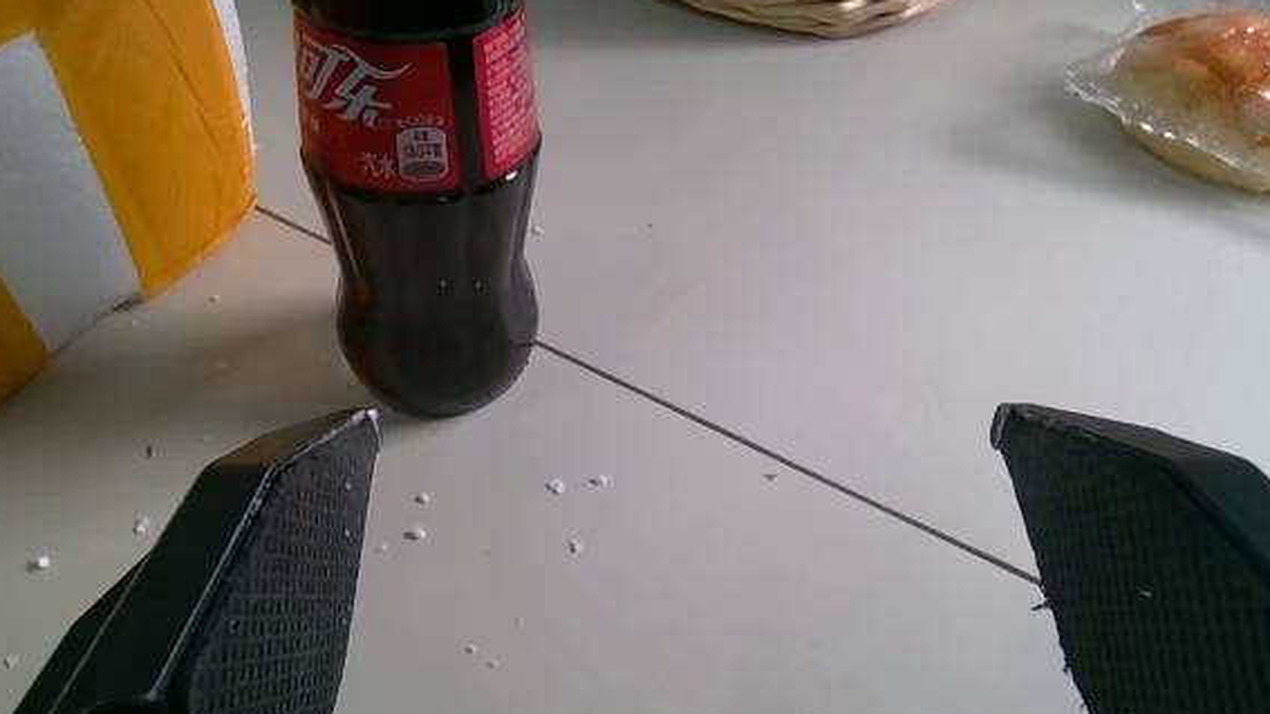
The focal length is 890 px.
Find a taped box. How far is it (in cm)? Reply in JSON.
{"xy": [52, 139], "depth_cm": 21.9}
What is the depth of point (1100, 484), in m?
0.083
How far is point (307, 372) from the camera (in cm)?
24.6
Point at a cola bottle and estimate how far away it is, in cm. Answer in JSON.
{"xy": [419, 137], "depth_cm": 18.7}
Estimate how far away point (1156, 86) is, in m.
0.334
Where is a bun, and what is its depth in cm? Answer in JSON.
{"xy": [1197, 77], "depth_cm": 32.3}
